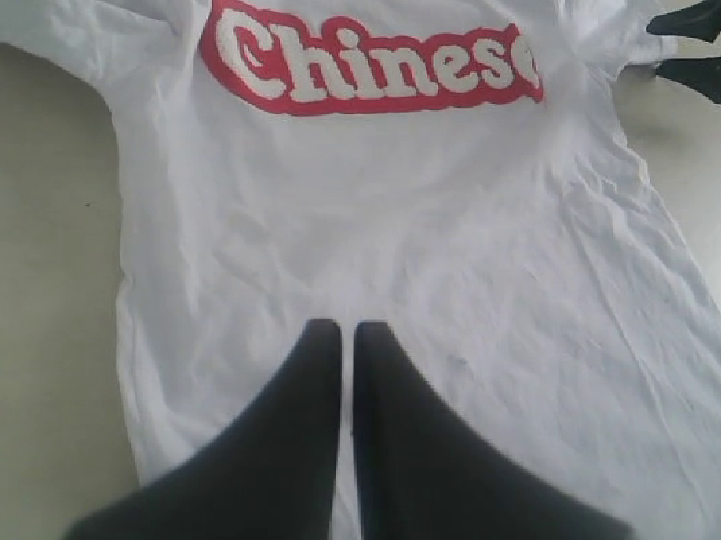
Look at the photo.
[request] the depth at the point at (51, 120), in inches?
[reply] Around 14.5 in.
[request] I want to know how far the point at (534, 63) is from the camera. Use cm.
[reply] Around 55.1 cm.
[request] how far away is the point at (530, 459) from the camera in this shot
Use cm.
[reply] Around 41.2 cm.
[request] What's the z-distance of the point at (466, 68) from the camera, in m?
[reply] Around 0.520 m.
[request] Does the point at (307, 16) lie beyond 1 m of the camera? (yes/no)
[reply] No.
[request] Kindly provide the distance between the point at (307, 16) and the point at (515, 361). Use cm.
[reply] Around 28.3 cm.
